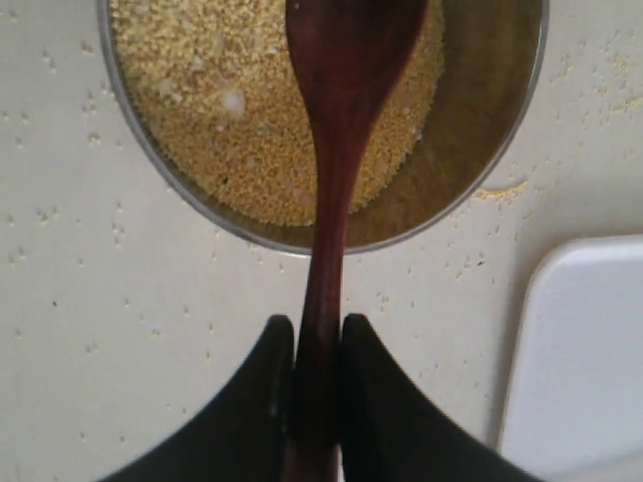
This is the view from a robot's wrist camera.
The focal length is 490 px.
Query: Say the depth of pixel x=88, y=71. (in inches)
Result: around 7.2 in
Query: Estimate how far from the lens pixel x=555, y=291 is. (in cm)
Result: around 29.5 cm
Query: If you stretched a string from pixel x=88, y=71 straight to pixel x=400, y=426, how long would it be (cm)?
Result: around 17.0 cm
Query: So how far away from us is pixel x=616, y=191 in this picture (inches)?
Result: around 11.5 in
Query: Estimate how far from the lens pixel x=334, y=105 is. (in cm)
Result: around 11.6 cm
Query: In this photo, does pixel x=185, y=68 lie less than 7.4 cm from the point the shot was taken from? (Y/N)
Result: N
